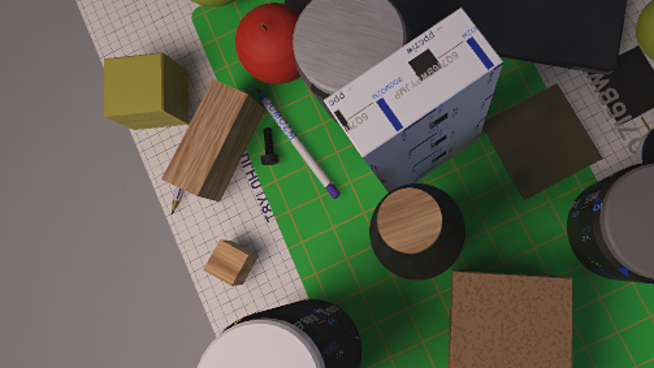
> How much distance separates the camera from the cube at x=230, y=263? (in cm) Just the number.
48.9
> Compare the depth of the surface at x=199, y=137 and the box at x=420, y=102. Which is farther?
surface at x=199, y=137
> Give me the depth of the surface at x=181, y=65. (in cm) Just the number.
55.4
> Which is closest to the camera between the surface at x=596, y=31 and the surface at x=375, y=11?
surface at x=375, y=11
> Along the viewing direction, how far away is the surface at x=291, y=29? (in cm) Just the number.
47.3
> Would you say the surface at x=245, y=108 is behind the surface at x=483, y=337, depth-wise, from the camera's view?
yes
